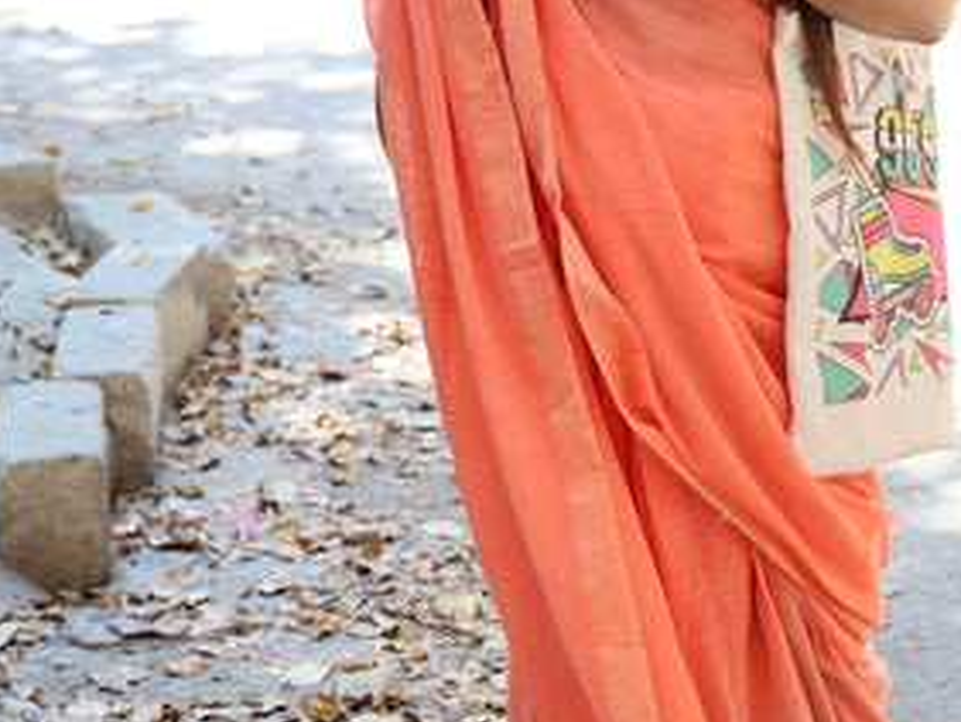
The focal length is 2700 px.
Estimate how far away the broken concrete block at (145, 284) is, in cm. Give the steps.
Opposite edges: (167, 240), (167, 390)
Physical span ≈ 30.8 cm
Apparent span = 390 - 240 = 150 px
Depth = focal length · physical span / apparent span = 2700 · 30.8 / 150 = 554.4 cm
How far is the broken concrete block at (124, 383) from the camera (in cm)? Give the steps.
Opposite edges: (111, 304), (121, 493)
Physical span ≈ 35.0 cm
Apparent span = √((121 - 111)² + (493 - 304)²) = 189 px
Depth = focal length · physical span / apparent span = 2700 · 35.0 / 189 = 500.0 cm
